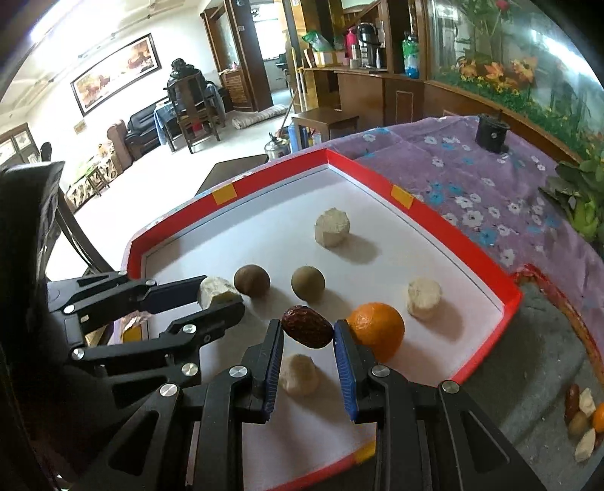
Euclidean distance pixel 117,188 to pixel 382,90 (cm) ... 355.7
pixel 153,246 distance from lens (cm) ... 22.9
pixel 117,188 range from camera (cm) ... 246.1
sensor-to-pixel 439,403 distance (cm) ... 6.0
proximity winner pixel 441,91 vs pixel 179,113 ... pixel 441,91
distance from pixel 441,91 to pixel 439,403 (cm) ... 146.7
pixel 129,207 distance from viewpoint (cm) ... 190.9
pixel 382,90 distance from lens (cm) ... 102.7
